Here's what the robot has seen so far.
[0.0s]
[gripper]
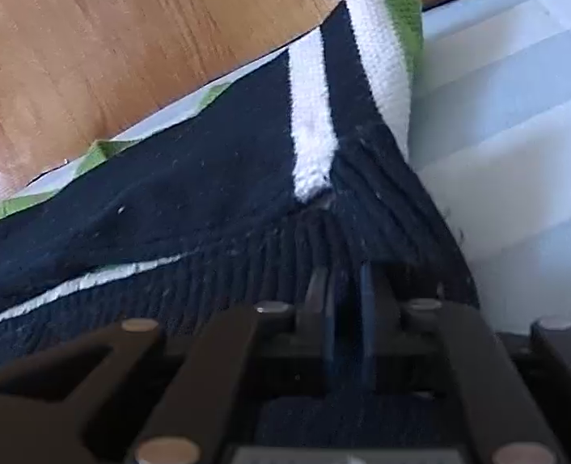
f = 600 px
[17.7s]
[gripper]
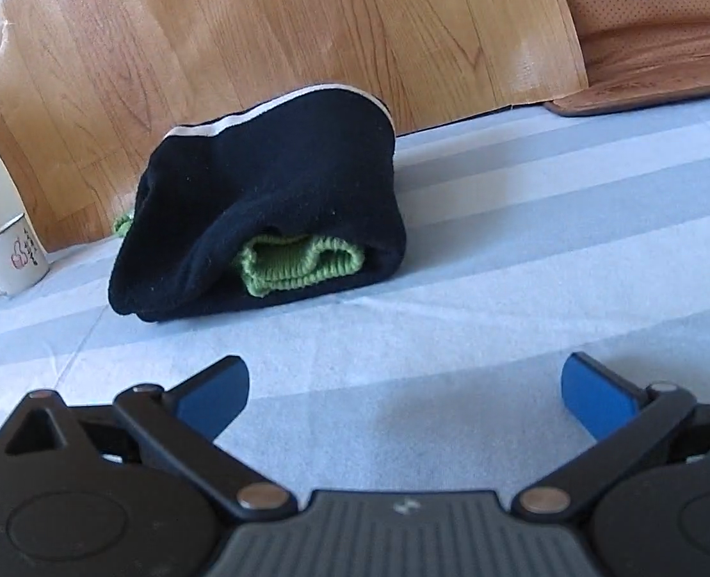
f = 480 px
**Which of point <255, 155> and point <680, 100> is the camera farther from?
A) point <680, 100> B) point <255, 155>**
A) point <680, 100>

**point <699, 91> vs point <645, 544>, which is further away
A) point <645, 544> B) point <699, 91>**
B) point <699, 91>

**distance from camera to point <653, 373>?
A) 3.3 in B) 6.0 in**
B) 6.0 in

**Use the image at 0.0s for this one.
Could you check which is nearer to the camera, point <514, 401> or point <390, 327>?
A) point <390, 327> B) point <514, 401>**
B) point <514, 401>

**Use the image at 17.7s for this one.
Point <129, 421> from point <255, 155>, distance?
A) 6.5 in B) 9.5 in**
B) 9.5 in

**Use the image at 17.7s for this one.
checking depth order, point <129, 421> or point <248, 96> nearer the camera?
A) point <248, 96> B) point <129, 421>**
B) point <129, 421>

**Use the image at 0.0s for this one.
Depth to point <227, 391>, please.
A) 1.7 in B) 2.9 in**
B) 2.9 in

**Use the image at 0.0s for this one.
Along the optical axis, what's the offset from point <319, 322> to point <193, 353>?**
-0.8 in.

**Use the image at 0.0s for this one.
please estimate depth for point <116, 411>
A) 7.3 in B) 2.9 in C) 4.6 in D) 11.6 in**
B) 2.9 in

